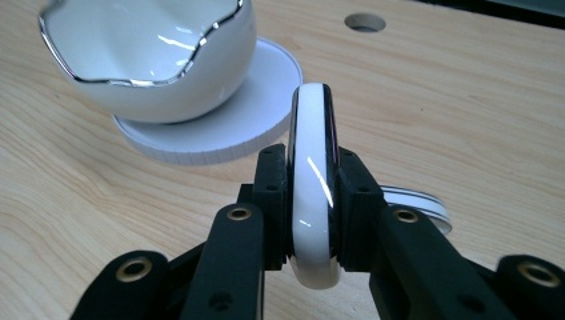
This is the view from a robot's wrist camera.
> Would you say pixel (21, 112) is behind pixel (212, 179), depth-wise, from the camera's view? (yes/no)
yes
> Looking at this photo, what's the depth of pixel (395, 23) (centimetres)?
34.9
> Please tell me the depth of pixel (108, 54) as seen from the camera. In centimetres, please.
23.2
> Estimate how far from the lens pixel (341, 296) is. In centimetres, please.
16.1
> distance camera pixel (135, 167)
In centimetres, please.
21.8
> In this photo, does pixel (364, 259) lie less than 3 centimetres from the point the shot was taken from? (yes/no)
no
